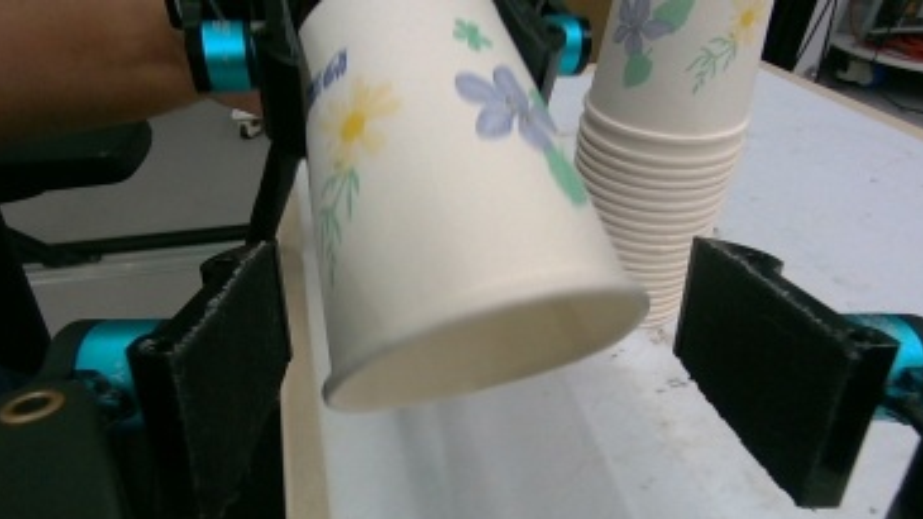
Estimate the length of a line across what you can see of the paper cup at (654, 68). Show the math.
True size ≈ 6.0 cm
Endpoints: (598, 68), (757, 68)
Apparent size = 757 - 598 = 159 px
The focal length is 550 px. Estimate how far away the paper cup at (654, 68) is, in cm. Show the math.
Depth = focal length × true size / apparent size = 550 × 6.0 / 159 = 20.8 cm
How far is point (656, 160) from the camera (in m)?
0.229
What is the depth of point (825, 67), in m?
2.565
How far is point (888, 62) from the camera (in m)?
2.331
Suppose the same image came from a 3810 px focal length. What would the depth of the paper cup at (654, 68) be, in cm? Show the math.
Depth = focal length × true size / apparent size = 3810 × 6.0 / 159 = 143.8 cm
